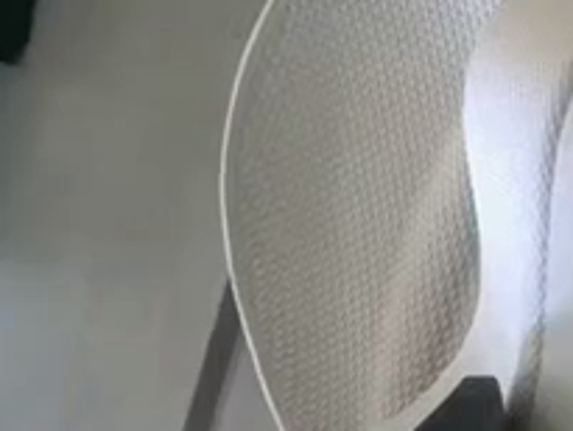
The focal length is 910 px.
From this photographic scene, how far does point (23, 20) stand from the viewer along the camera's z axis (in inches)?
98.85

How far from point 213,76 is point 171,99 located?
0.136 m

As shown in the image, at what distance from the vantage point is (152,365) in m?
1.921

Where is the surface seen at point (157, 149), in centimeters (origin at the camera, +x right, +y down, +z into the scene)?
(-26.0, -13.7, 202.1)

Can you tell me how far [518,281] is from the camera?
0.096 metres

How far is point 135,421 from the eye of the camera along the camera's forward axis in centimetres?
193.0

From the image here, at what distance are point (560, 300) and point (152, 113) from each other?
78.98 inches

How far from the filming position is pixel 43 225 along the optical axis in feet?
7.587

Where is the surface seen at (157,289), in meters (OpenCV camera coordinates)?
(-0.253, 0.154, 1.946)

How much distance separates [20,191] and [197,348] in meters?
0.815

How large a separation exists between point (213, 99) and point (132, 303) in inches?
18.32

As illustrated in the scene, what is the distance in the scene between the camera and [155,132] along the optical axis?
2.039 metres

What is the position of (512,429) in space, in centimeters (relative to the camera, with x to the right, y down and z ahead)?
(2.4, 2.3, 9.3)

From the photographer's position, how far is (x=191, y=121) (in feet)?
6.412

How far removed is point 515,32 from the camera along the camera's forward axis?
109mm

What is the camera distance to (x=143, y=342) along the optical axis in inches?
77.03
